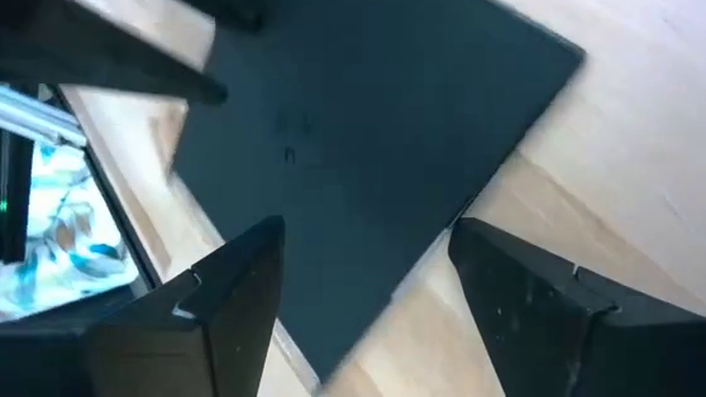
How far ahead of the fingertips is the case at (368, 157), measured along the gripper's pointing direction, in centimetres? Answer in JSON. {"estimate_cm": 1.5}
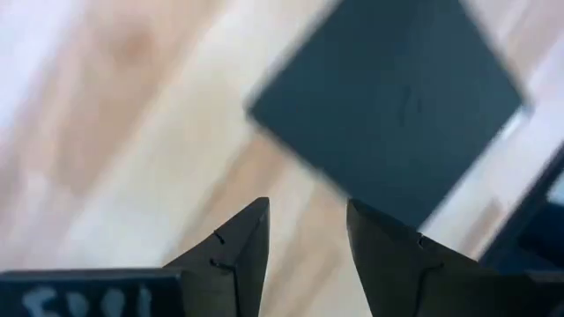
How far ahead of the fingertips is the case, measured along the gripper's pointing direction, in centimetres? Answer in JSON. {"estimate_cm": 8.2}
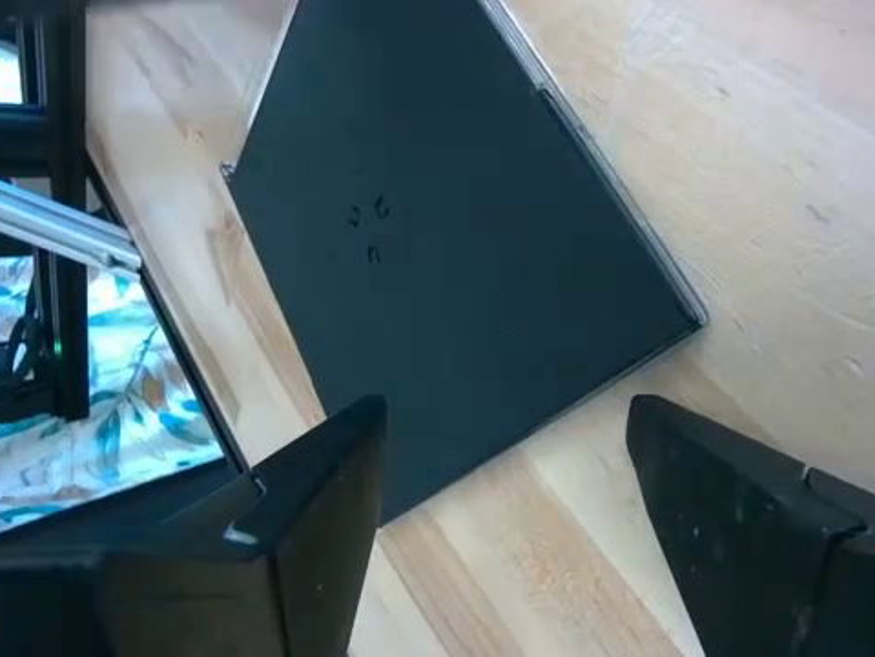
How far ahead of the fingertips is the case at (436, 258), measured along the gripper's pointing direction, in centimetres? Answer in JSON. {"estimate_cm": 4.0}
